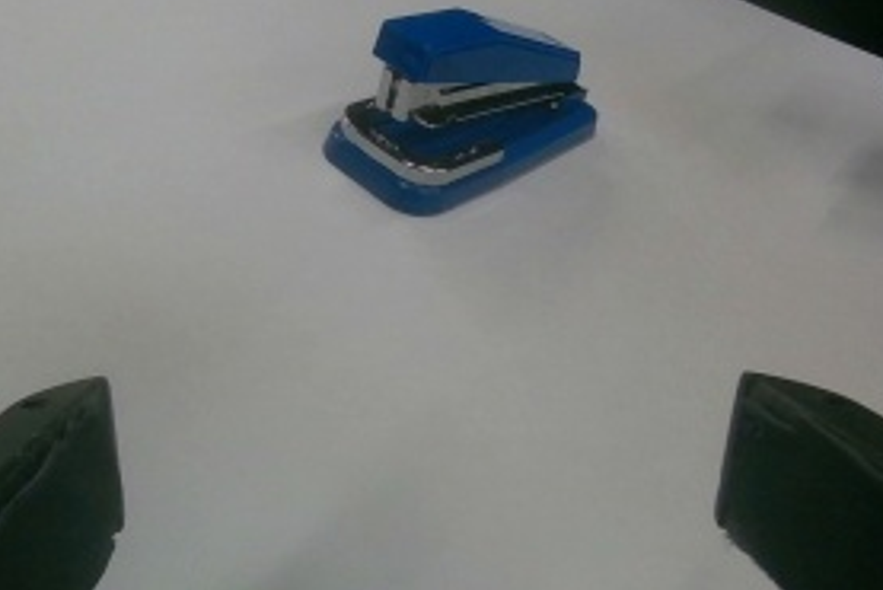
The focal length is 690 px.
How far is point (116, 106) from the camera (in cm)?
27.0
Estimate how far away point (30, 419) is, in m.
0.08
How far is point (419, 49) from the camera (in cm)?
22.7
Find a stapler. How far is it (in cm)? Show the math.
Pixel: (479, 110)
Endpoints: (422, 210), (513, 28)
Apparent size = sqrt((513 - 422)^2 + (210 - 28)^2) = 203 px
Actual size ≈ 7.4 cm
Distance = focal length * actual size / apparent size = 690 * 7.4 / 203 = 25.2 cm
